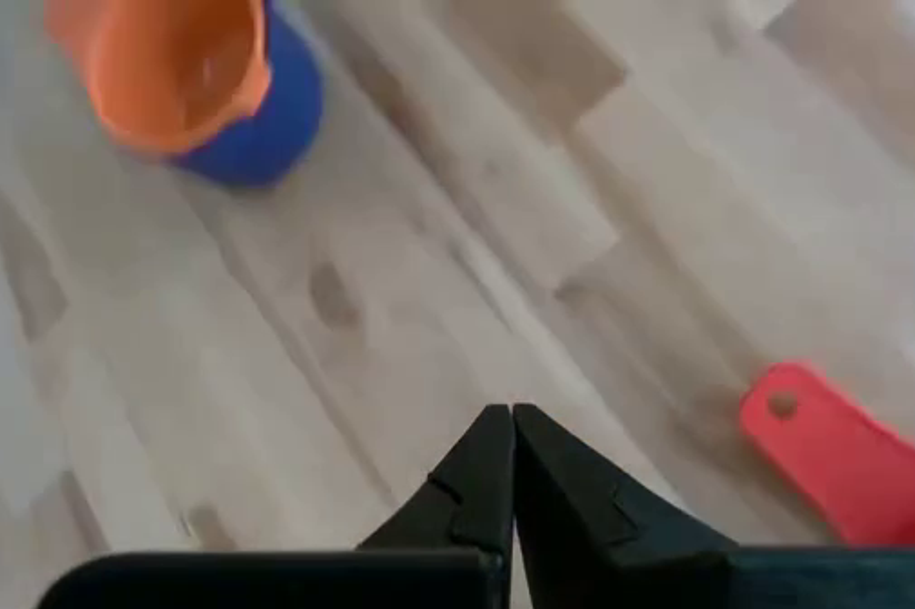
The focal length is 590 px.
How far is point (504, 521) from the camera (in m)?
0.064
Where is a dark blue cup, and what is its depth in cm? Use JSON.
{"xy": [260, 124], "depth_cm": 22.7}
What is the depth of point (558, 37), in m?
0.243
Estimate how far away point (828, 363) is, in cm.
20.1
